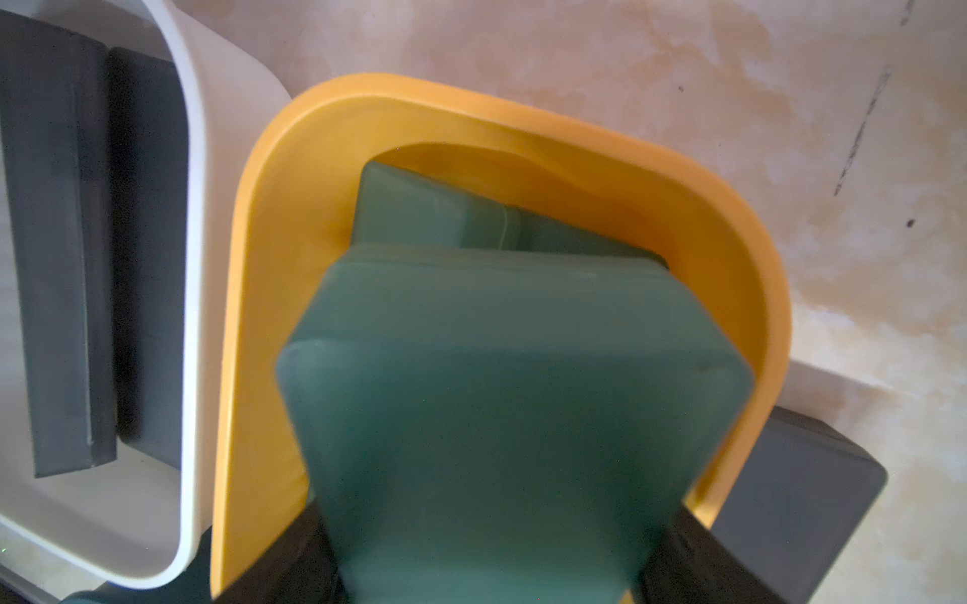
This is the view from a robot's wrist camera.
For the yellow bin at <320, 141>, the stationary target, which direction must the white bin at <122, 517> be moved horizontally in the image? right
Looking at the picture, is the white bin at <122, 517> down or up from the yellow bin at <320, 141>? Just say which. down
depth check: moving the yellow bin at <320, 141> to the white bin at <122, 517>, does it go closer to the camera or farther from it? farther
